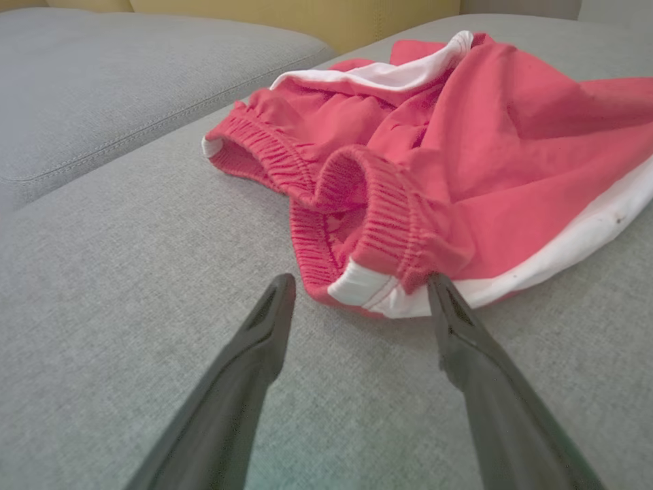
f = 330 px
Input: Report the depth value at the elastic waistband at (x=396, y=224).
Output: approx. 4.1 in
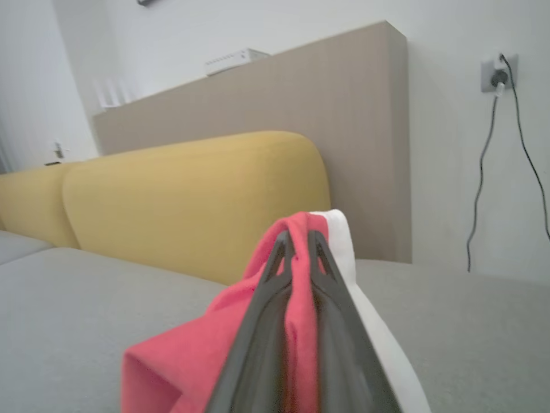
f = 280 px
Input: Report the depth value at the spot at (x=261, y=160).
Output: approx. 25.0 in
